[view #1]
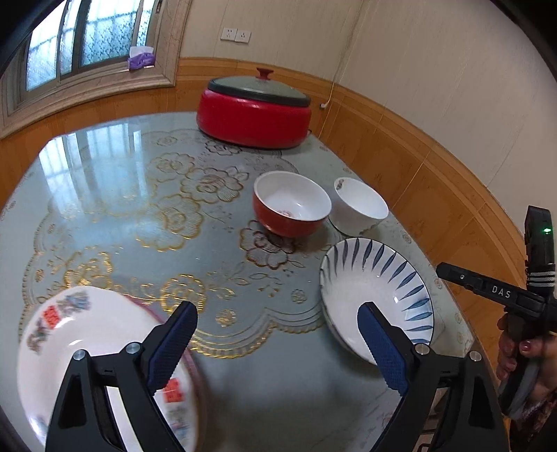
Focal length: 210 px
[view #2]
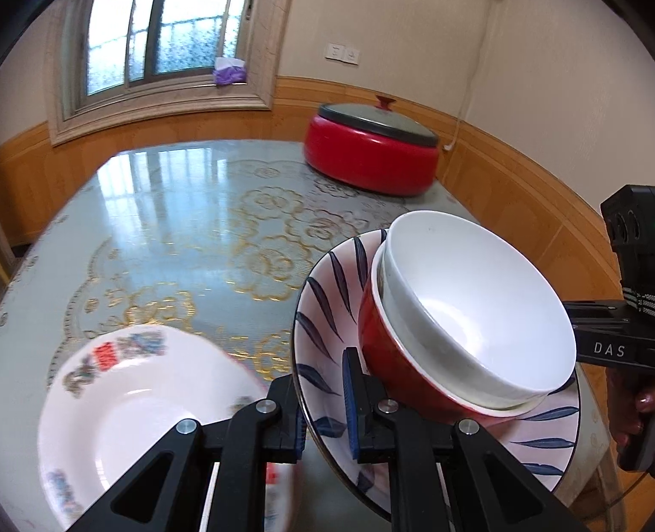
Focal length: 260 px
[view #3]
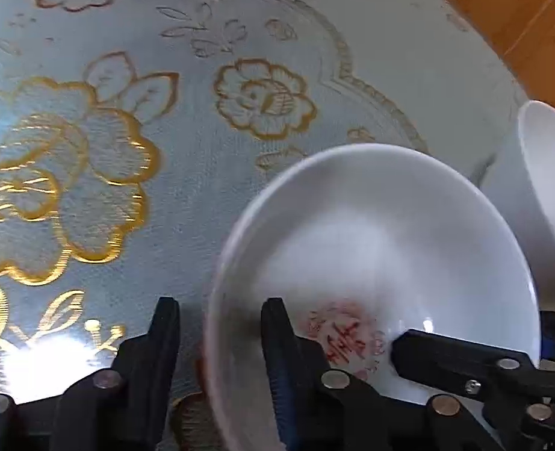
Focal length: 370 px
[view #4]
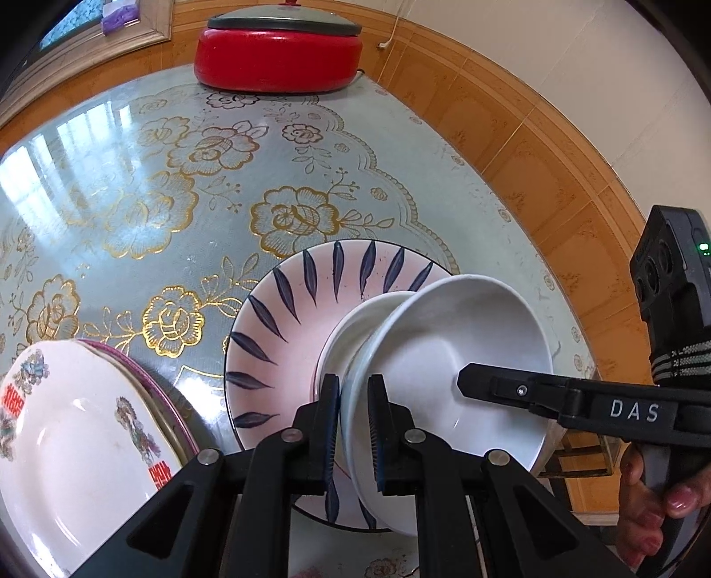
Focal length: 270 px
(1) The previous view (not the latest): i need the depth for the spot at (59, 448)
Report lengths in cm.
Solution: 5.0
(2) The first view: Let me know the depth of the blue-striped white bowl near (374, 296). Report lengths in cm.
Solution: 28.1
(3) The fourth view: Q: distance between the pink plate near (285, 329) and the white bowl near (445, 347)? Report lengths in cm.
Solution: 9.9
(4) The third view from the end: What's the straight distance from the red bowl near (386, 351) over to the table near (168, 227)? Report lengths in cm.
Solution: 36.9
